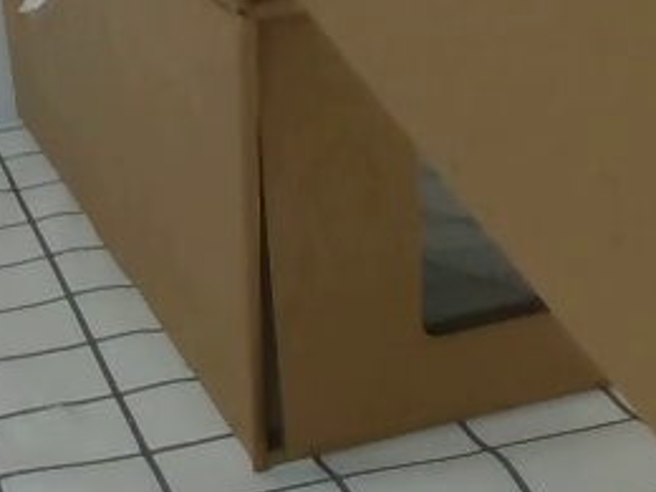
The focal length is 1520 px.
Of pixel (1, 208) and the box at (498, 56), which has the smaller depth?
the box at (498, 56)

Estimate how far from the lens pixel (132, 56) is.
about 49.5cm

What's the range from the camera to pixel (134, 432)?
about 46.8cm

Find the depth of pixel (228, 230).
about 43.5cm

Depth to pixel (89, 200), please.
about 60.0cm

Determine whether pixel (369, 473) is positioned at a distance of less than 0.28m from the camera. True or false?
false

